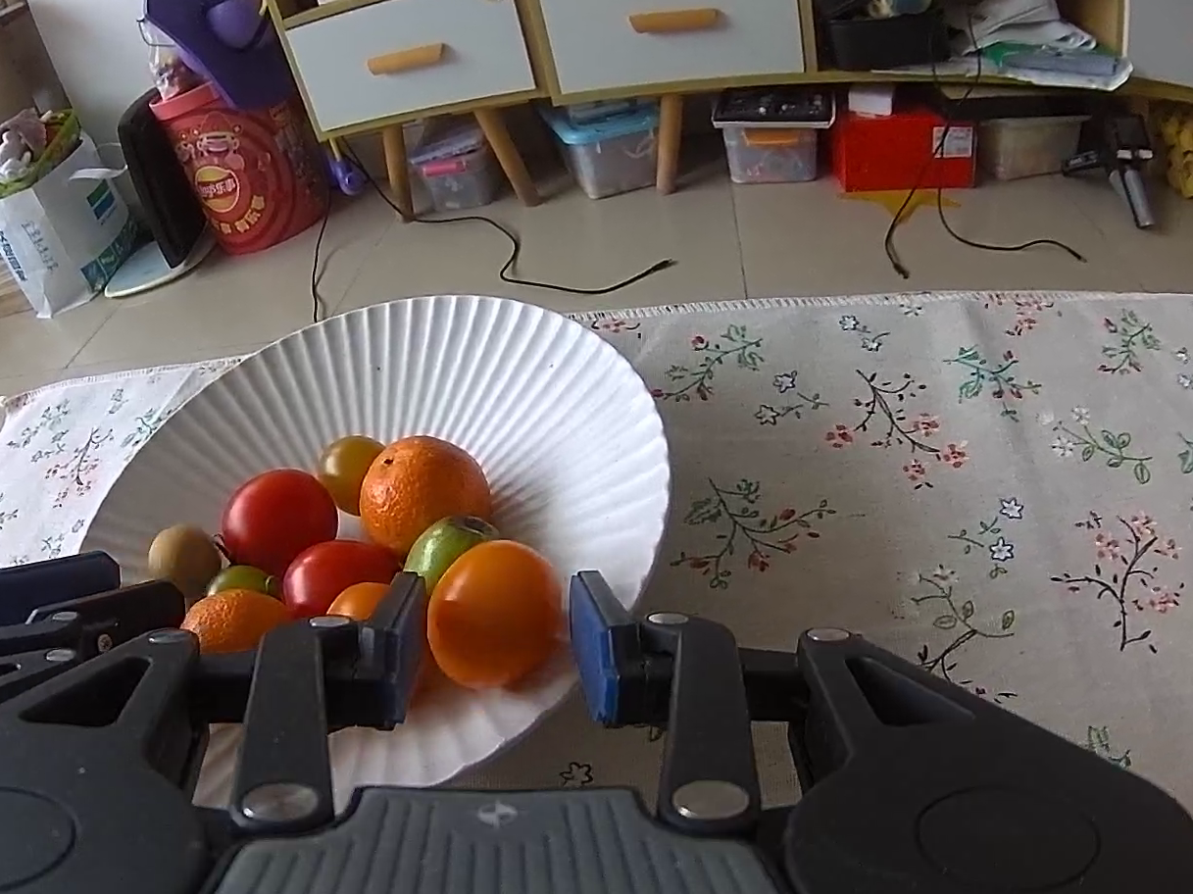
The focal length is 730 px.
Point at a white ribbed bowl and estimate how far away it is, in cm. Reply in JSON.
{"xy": [562, 427], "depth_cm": 23.6}
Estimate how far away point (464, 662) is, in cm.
16.0
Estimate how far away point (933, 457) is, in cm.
22.2
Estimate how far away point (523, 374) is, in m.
0.257
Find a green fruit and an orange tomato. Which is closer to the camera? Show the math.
Green fruit: at (442, 538), depth ≈ 19.0 cm
Orange tomato: at (497, 600), depth ≈ 16.0 cm
Depths: 16.0 < 19.0
Answer: orange tomato
